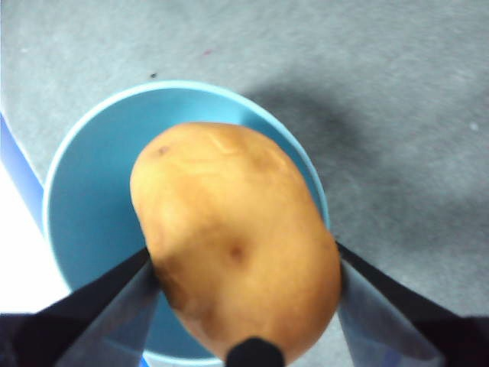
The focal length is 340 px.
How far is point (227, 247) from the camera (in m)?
0.090
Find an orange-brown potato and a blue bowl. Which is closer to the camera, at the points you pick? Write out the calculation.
Orange-brown potato: pixel (245, 258), depth ~ 9.0 cm
Blue bowl: pixel (92, 231), depth ~ 17.7 cm
Depths: 9.0 < 17.7
Closer to the camera: orange-brown potato
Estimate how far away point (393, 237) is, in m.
0.173
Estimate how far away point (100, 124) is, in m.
0.160
